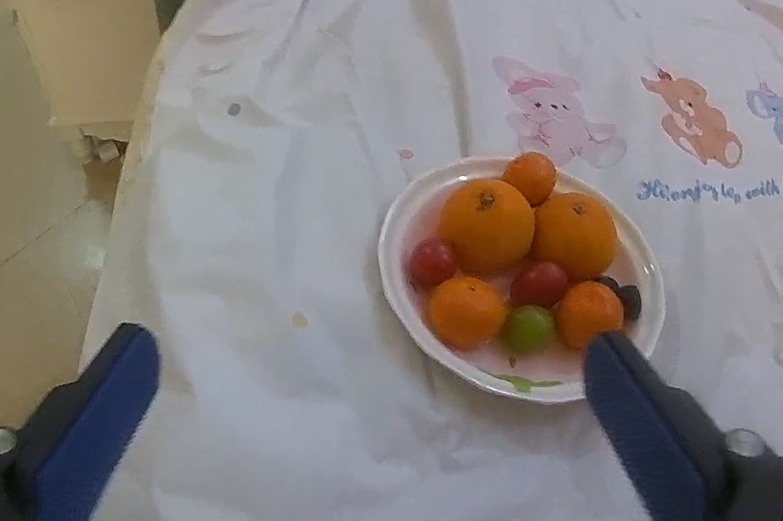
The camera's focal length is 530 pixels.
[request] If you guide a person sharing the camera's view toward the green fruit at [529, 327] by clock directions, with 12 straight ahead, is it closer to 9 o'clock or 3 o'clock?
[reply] 3 o'clock
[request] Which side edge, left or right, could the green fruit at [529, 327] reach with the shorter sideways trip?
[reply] right
